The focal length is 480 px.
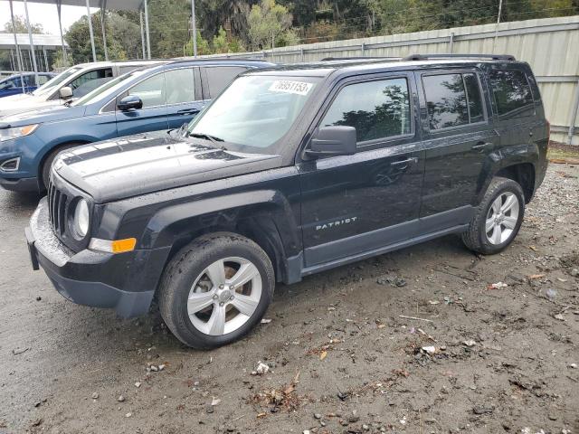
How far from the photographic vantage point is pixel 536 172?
505 cm

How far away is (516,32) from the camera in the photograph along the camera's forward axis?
34.5ft

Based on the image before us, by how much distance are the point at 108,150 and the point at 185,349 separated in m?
1.67

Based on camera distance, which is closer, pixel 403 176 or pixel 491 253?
pixel 403 176

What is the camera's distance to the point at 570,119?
10031mm

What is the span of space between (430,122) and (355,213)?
43.2 inches

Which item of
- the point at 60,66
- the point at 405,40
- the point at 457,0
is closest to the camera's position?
the point at 405,40

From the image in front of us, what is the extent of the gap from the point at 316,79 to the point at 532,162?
2.65 metres

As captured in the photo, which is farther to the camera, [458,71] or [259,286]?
[458,71]

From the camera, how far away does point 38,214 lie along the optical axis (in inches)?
149

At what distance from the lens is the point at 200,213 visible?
3.06 metres

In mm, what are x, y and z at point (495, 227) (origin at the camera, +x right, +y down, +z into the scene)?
(2088, 106, 4891)

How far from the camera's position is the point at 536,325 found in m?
3.64

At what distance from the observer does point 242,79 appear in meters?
4.49

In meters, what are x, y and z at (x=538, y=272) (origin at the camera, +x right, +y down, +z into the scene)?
(2.35, 0.52, 4.55)

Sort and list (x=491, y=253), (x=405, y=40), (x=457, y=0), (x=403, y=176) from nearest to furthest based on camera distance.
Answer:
(x=403, y=176) → (x=491, y=253) → (x=405, y=40) → (x=457, y=0)

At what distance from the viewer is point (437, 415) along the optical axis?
2707 millimetres

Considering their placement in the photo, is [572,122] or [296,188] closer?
[296,188]

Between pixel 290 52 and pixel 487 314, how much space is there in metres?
15.2

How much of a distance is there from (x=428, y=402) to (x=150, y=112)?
18.1 ft

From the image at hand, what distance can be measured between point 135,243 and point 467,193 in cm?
305

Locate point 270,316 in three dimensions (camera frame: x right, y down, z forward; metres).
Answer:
(-0.15, 0.79, 3.80)

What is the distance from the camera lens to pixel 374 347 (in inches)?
132
